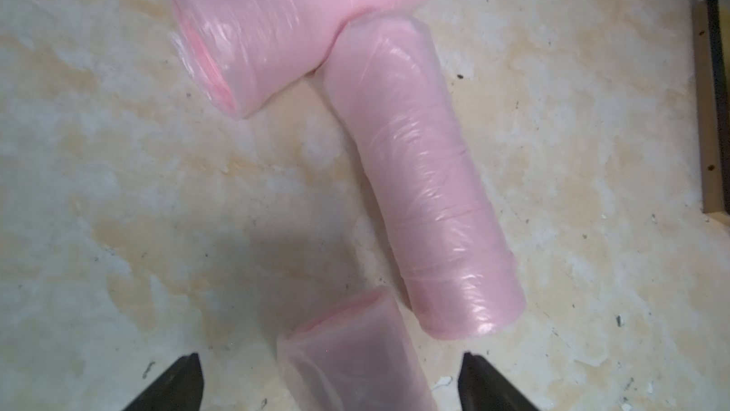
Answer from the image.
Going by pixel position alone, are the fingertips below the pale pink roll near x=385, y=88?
Yes.

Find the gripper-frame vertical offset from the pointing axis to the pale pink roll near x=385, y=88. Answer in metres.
0.068 metres up.

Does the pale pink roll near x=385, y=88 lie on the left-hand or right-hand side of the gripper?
Right.

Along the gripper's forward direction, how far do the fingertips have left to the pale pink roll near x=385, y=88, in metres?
Around 0.081 metres.

